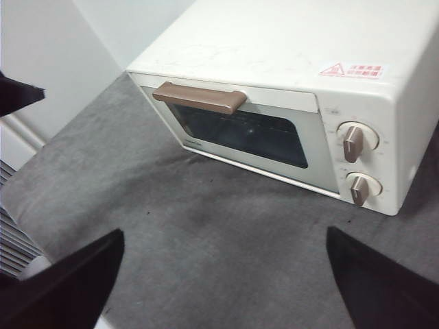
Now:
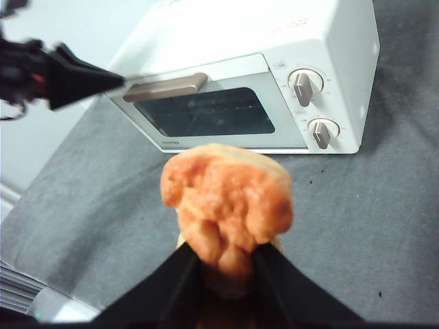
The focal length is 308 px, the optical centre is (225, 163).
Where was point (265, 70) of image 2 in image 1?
[314, 111]
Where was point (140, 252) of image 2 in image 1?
[138, 250]
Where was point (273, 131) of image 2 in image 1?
[305, 167]
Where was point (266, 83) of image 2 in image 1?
[311, 123]
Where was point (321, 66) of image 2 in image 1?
[381, 126]
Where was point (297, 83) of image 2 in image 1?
[348, 139]
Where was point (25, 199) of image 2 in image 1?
[41, 155]
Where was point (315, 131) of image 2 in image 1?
[355, 187]
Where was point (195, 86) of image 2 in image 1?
[231, 107]
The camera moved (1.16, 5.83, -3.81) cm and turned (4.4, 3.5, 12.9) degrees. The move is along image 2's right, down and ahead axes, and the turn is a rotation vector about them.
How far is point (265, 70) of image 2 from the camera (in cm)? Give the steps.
In image 1: (314, 111)
Lens distortion: small
Corrected for the turn = (314, 111) rotated by (-4.4, -3.5, -12.9) degrees = (282, 120)
Disparity in y = 120 - 70 = 50 px
Pixels from centre = 120 - 163 = -43 px
Depth = (focal length * move down - pixels from centre * move ahead) / disparity = (308 * 5.83 - (-43) * (-3.81)) / 50 = (1795.64 - 163.83) / 50 = 1631.81 / 50 = 32.6 cm
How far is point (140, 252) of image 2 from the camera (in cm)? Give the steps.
In image 1: (138, 250)
Lens distortion: small
Corrected for the turn = (138, 250) rotated by (-4.4, -3.5, -12.9) degrees = (140, 298)
Disparity in y = 298 - 252 = 46 px
Pixels from centre = 298 - 163 = 135 px
Depth = (focal length * move down - pixels from centre * move ahead) / disparity = (308 * 5.83 - 135 * (-3.81)) / 46 = (1795.64 - (-514.35)) / 46 = 2309.99 / 46 = 50.2 cm
